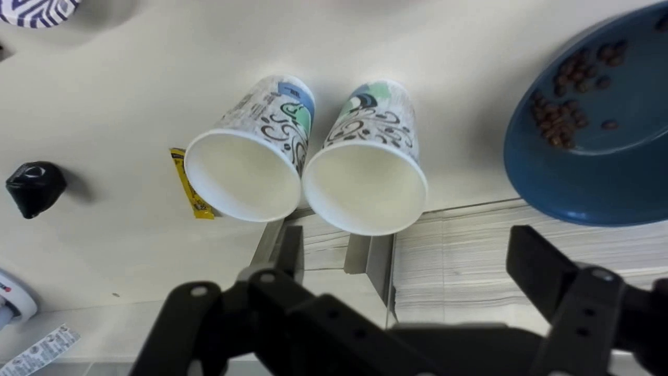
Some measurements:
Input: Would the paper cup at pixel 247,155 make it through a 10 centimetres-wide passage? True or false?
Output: true
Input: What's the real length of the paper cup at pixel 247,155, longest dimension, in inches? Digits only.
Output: 4.5
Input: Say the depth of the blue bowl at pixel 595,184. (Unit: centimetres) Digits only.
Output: 33.1
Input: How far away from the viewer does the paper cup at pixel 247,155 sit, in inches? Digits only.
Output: 13.0
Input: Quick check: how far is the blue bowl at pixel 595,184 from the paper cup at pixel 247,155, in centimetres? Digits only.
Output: 30.2
